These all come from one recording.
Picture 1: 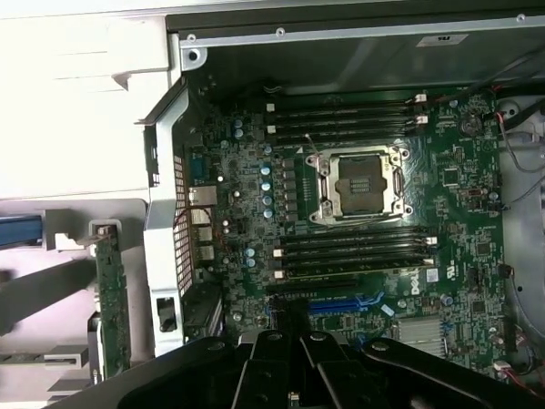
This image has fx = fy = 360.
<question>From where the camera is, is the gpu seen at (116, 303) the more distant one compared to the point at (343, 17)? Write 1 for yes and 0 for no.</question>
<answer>1</answer>
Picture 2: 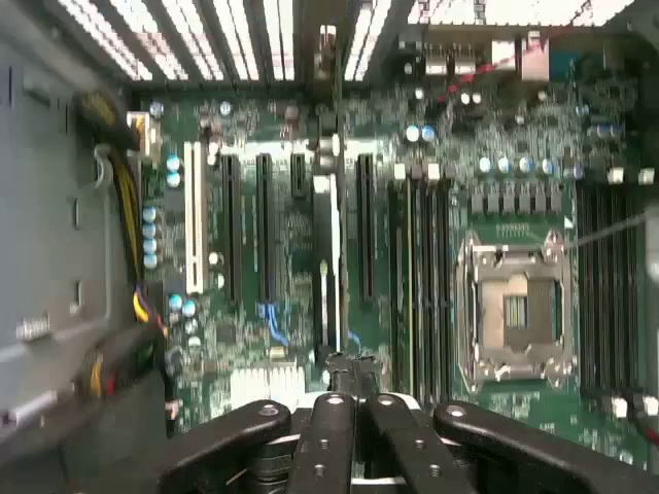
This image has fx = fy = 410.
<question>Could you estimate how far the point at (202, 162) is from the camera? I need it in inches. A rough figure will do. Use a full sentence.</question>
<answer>The z-distance from the camera to the point at (202, 162) is 9 in.</answer>
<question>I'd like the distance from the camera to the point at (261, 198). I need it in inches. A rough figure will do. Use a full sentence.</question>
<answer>The point at (261, 198) lies at roughly 10 in from the camera.</answer>
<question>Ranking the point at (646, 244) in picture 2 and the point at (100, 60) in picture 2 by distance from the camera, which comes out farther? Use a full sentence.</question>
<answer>Between the point at (646, 244) in picture 2 and the point at (100, 60) in picture 2, the more distant from the lens is the point at (646, 244) in picture 2.</answer>
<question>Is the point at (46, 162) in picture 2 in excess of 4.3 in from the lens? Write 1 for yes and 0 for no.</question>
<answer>1</answer>
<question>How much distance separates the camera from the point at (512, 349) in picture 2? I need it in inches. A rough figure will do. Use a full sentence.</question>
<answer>Looking through the camera, the point at (512, 349) in picture 2 is about 10 in away.</answer>
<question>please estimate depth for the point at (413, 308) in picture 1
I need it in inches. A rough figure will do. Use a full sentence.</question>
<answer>The distance from the camera to the point at (413, 308) in picture 1 is 14 in.</answer>
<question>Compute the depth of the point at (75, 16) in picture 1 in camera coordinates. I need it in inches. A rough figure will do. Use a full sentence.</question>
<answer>The point at (75, 16) in picture 1 sits 14 in from the camera.</answer>
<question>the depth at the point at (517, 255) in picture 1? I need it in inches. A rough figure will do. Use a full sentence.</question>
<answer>The point at (517, 255) in picture 1 has a depth from the camera of 14 in.</answer>
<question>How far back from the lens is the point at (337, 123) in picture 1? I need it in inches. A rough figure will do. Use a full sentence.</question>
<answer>The camera depth at the point at (337, 123) in picture 1 is 14 in.</answer>
